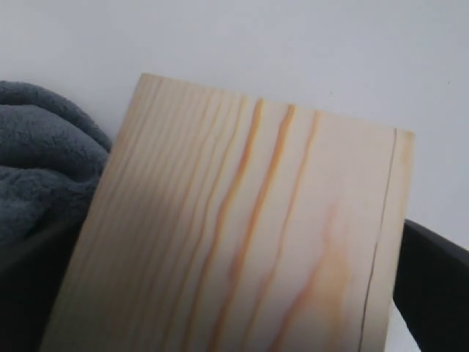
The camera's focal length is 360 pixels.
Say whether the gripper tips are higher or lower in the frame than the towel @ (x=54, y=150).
Lower.
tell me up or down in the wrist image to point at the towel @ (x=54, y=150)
Up.
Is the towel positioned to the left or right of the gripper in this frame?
Left.
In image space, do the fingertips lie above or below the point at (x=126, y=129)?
Below.
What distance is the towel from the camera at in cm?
15.9 cm.
